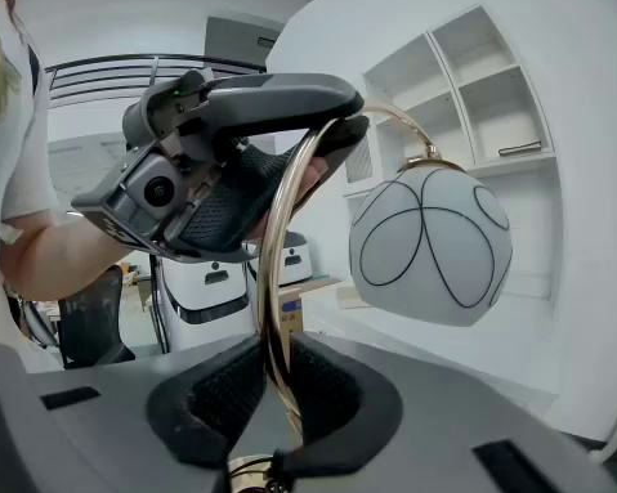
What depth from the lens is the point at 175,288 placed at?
103.3cm

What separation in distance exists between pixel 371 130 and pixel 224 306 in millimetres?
1366

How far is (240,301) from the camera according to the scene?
51.30 inches

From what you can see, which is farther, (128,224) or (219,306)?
(219,306)

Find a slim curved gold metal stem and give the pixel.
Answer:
[280, 245]

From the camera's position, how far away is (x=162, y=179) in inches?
3.96

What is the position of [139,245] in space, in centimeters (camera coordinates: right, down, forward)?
(-12.5, 0.0, 11.4)

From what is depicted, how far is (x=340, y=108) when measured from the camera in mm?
100

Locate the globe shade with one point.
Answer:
[430,245]

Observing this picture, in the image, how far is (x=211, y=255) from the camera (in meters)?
0.125

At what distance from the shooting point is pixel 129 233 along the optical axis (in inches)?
4.08

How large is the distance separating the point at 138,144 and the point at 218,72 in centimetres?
333.4

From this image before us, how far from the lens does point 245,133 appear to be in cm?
11.0

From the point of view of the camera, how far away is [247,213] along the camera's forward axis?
0.123 metres

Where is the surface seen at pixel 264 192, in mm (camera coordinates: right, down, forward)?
(-29, -37, 127)

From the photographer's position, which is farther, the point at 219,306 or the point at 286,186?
the point at 219,306

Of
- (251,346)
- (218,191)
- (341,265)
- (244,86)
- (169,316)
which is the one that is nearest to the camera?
(251,346)

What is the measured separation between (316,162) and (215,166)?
76 mm

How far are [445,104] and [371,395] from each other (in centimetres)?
107.9
